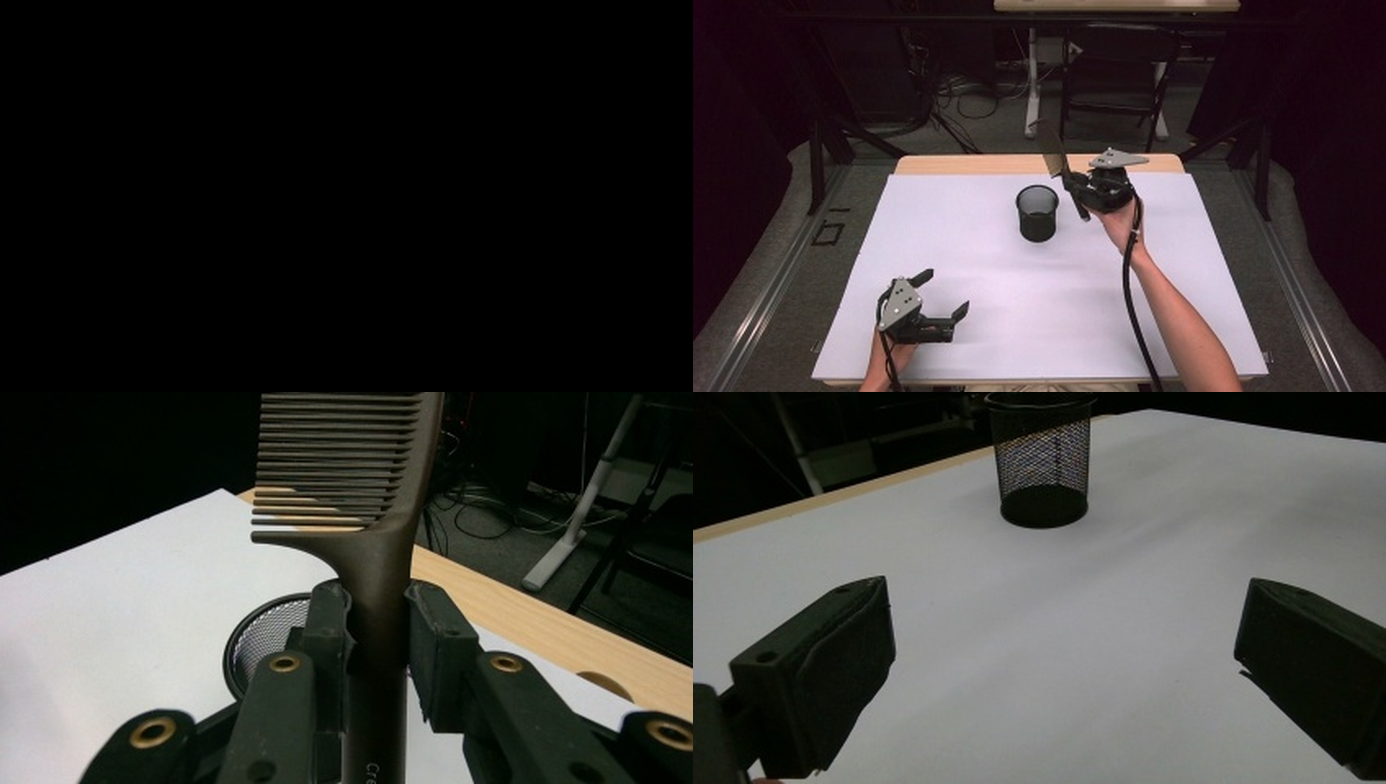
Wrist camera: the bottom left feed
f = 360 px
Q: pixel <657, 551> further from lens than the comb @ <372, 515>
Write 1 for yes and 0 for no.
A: 1
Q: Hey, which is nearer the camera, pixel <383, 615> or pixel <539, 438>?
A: Pixel <383, 615>.
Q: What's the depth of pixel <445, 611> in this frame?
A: 8.4cm.
